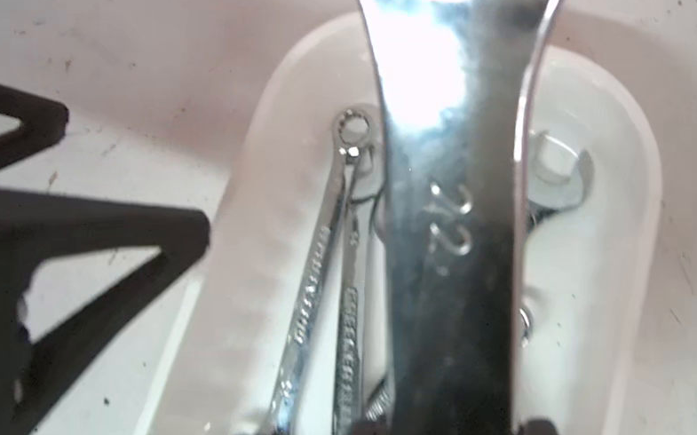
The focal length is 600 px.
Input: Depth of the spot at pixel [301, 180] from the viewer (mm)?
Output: 308 millimeters
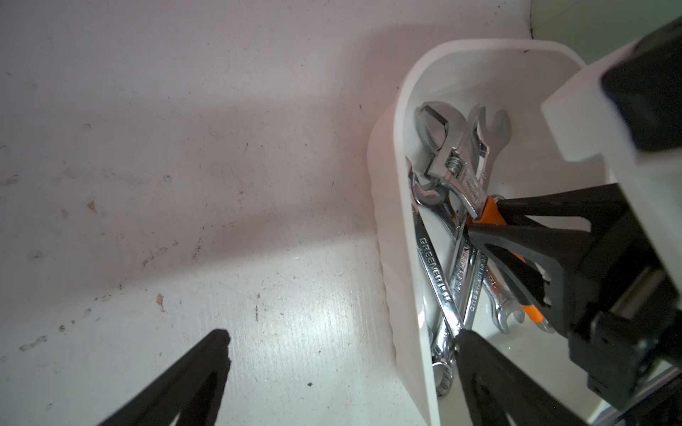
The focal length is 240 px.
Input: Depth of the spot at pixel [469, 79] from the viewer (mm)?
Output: 167 millimeters
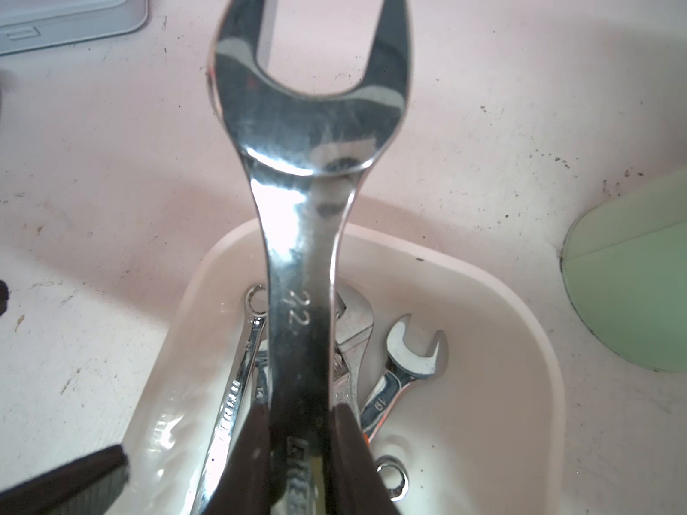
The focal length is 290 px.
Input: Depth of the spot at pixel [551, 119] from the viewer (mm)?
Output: 249 millimeters
